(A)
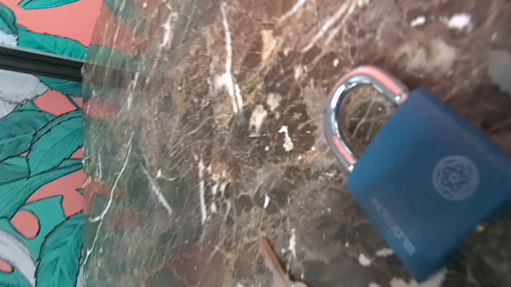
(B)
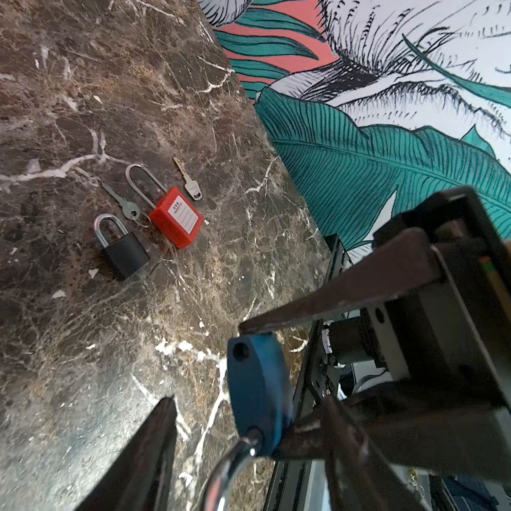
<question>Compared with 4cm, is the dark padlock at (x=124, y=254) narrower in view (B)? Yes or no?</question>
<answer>Yes.</answer>
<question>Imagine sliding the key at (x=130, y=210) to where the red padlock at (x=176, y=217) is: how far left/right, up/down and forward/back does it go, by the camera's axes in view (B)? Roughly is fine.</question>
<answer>Right: 4cm, then down: 0cm, then forward: 2cm.</answer>
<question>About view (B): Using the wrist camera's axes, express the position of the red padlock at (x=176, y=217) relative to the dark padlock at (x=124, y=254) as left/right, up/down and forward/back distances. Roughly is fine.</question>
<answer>Right: 3cm, then up: 3cm, then forward: 5cm.</answer>
